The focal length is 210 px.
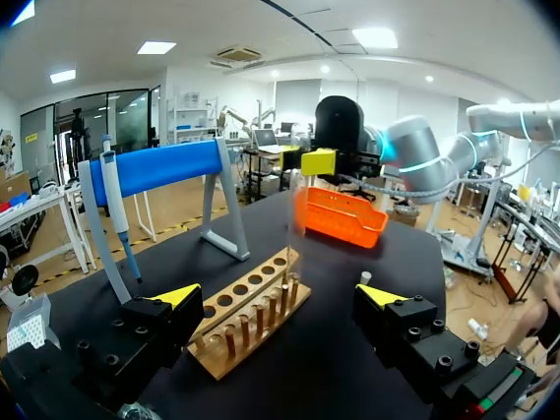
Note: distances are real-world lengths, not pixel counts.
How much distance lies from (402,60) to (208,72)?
4.34 meters

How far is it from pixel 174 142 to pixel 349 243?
4527 millimetres

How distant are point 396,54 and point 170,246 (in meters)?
4.07

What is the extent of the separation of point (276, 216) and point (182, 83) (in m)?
4.86

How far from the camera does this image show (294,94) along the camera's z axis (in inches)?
217.93

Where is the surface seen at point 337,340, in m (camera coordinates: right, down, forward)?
(0.094, 0.213, 0.284)

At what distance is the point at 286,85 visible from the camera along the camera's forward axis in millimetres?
5533

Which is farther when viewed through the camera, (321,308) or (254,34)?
(254,34)

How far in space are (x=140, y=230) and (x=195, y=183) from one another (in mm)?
1769

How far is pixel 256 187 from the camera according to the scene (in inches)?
111.48

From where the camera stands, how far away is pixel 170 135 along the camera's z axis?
4097mm

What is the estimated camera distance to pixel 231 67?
3988mm

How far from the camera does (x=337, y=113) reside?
263mm

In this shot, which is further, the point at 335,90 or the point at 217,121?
the point at 335,90

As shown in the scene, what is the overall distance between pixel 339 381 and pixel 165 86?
523.5cm

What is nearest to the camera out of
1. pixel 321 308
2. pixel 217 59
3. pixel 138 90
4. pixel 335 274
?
pixel 321 308

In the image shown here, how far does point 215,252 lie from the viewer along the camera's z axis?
0.49m

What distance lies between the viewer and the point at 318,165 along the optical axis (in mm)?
201

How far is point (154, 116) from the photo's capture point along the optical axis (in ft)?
15.12

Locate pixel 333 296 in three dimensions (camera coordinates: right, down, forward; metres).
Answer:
(0.106, 0.171, 0.380)

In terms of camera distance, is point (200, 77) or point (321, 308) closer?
point (321, 308)

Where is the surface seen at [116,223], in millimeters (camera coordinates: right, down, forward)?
(-233, 19, 231)

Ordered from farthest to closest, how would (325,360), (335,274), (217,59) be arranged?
(217,59), (335,274), (325,360)
